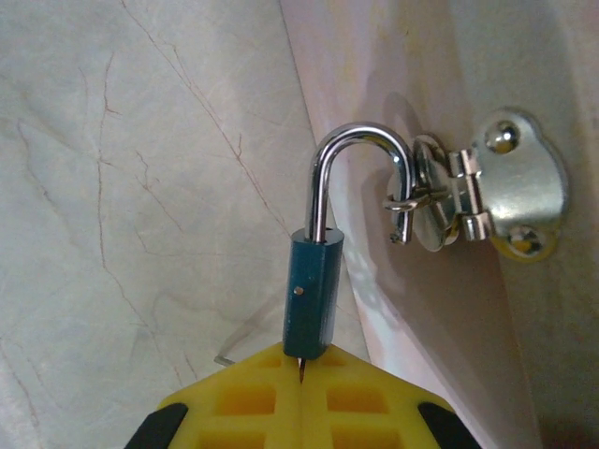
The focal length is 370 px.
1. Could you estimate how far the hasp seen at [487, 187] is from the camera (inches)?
about 2.3 inches
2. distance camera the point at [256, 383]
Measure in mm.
about 72 millimeters
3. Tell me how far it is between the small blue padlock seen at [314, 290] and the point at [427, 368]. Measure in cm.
about 4.5 centimeters
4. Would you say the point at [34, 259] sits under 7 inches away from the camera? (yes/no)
yes
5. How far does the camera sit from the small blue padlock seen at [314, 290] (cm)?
about 7.5 centimeters
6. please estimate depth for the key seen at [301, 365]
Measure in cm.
about 7.9 centimeters
